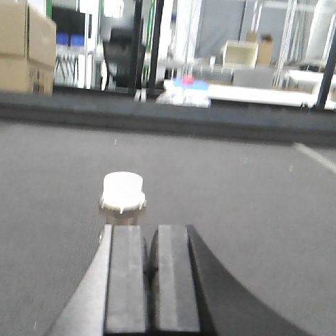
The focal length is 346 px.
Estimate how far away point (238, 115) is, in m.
0.954
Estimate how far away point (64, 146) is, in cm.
77.3
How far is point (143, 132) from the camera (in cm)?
94.9
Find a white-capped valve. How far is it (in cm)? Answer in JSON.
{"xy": [122, 195], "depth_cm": 34.6}
